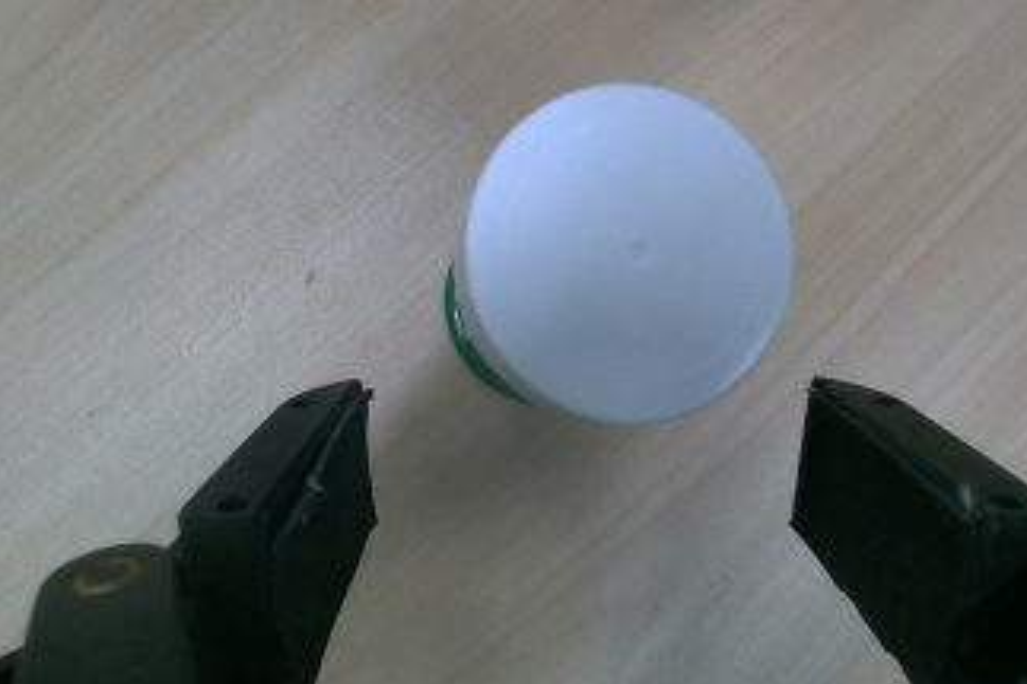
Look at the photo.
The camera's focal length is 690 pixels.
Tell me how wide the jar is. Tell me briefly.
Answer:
The width across the jar works out to 1.6 inches.
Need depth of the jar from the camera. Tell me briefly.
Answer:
Relative to the camera, the jar sits at a depth of 3.2 inches.
